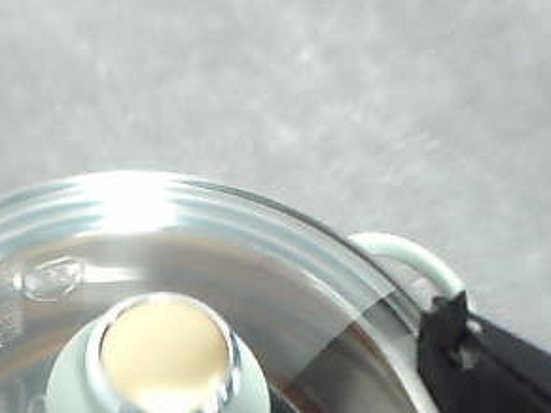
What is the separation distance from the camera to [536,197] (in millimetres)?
588

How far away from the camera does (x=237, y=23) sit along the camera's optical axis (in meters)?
0.658

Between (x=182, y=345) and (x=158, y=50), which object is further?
(x=158, y=50)

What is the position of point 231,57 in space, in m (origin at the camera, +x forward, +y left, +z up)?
(0.632, 0.032, 0.110)

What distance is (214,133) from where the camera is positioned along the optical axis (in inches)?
22.77

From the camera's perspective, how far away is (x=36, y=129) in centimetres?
55.3

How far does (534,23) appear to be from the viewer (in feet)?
2.344

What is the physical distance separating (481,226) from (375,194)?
0.067 m

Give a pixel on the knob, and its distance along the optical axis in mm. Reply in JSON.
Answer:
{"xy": [158, 404], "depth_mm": 236}

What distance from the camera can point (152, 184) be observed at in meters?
0.357

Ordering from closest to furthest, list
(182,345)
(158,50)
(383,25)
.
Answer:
(182,345), (158,50), (383,25)

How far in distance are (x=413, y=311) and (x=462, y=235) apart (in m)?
0.225

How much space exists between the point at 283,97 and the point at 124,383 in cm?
39.8

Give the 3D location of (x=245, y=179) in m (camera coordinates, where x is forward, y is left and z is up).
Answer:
(0.557, 0.019, 0.018)

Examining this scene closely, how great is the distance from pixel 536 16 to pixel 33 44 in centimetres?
40.2

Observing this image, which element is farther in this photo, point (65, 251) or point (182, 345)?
point (65, 251)

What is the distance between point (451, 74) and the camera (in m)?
0.657

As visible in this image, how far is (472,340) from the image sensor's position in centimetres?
11.9
